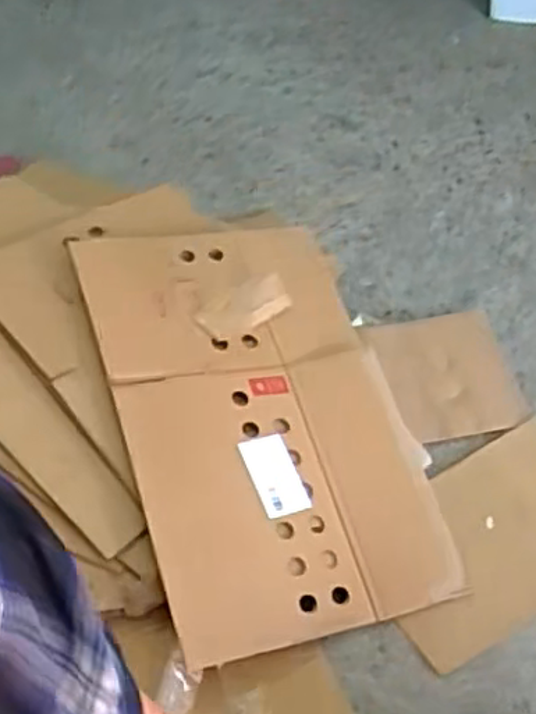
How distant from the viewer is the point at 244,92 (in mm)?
2185

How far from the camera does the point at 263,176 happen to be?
1.991 meters

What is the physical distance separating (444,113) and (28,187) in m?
0.950

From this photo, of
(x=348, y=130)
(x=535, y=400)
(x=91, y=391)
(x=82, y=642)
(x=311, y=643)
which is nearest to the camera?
(x=82, y=642)

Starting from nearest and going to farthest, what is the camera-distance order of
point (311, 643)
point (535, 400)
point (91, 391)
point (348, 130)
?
point (311, 643), point (91, 391), point (535, 400), point (348, 130)

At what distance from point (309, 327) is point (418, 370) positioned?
231 mm

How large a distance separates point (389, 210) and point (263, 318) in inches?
21.05

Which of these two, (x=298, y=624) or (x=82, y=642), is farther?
(x=298, y=624)

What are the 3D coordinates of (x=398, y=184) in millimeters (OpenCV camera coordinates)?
(279, -365, 1907)

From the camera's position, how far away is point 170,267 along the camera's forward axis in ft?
4.859

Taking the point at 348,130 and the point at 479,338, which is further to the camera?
the point at 348,130

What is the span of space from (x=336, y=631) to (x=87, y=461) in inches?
17.55

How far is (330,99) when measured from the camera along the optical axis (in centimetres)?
213.1

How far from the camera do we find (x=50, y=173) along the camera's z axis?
5.856ft

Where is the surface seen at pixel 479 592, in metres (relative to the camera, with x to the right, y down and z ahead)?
(0.316, 0.352, 1.285)

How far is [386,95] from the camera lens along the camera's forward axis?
2.123 metres

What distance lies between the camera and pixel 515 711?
1170mm

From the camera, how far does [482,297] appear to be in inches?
65.83

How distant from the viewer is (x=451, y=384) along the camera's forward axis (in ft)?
5.031

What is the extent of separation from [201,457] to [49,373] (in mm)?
275

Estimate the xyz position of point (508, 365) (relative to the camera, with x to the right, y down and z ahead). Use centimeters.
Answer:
(42.7, 1.6, 155.8)

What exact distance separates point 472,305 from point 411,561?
0.568 meters

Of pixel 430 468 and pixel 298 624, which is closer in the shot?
pixel 298 624
